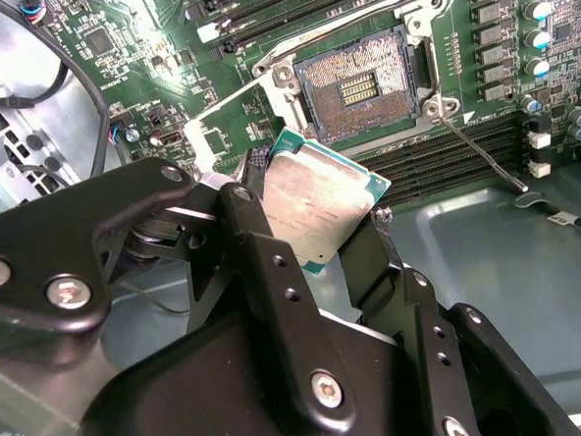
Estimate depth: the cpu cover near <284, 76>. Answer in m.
0.208
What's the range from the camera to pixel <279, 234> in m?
0.154
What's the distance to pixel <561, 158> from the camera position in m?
0.240
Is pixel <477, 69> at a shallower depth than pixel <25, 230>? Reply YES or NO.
NO
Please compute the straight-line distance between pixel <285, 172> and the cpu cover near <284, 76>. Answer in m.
0.090
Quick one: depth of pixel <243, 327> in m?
0.078
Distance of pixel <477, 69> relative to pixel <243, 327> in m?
0.199
